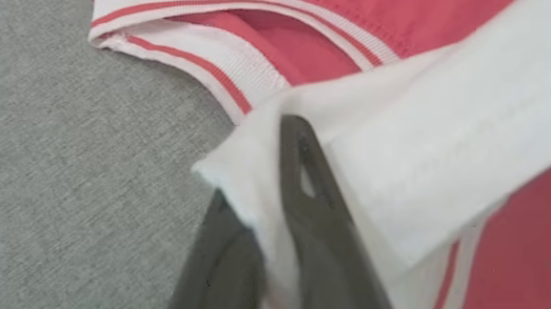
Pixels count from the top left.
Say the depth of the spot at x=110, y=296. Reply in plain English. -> The camera sees the spot at x=110, y=296 at a depth of 16.7 cm.
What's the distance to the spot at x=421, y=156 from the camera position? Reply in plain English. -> The camera's distance to the spot at x=421, y=156 comes out to 10.2 cm.
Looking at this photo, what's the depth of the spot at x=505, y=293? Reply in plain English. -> The camera is separated from the spot at x=505, y=293 by 15.6 cm.
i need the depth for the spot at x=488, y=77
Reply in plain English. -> The distance from the camera to the spot at x=488, y=77 is 10.4 cm.
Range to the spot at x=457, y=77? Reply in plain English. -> Along the camera's viewing axis, the spot at x=457, y=77 is 10.6 cm out.
